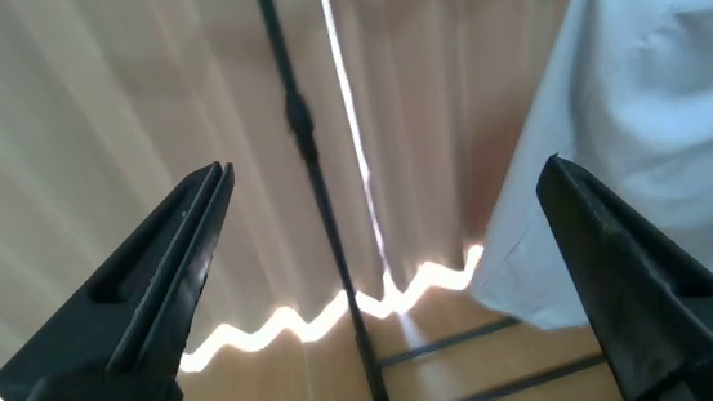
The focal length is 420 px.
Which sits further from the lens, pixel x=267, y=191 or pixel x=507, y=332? pixel x=507, y=332
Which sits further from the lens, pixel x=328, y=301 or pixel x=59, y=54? pixel x=328, y=301
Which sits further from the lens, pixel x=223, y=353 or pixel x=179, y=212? pixel x=223, y=353
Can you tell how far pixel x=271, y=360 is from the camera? about 114.9 cm
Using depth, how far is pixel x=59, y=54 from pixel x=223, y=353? about 85.2 cm
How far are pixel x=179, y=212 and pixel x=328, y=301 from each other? about 109.1 cm
